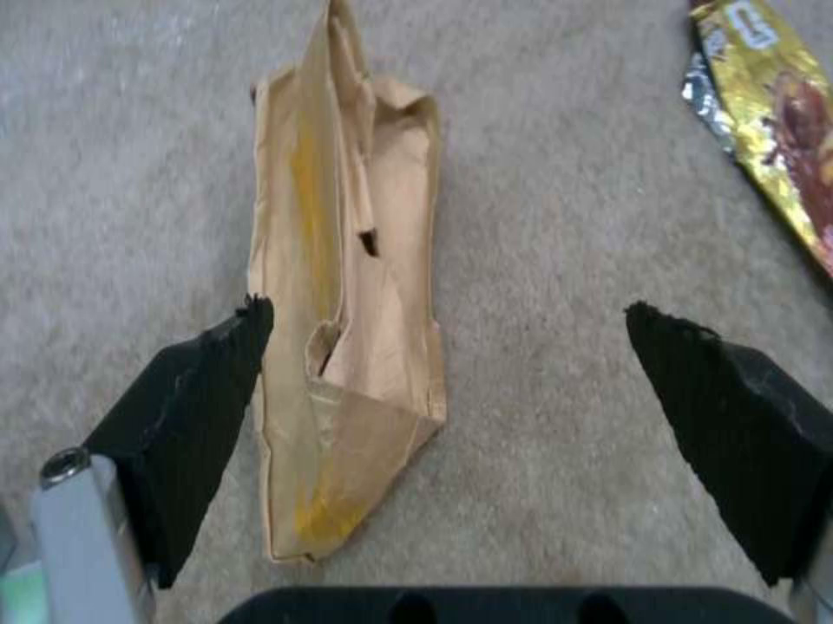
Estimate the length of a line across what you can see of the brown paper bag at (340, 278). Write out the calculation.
True size ≈ 8.3 cm
Endpoints: (249, 281), (429, 276)
Size in the image = √((429 - 249)² + (281 - 276)²) = 180 px
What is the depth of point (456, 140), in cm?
25.7
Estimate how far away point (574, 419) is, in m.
0.210
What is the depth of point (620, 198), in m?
0.245
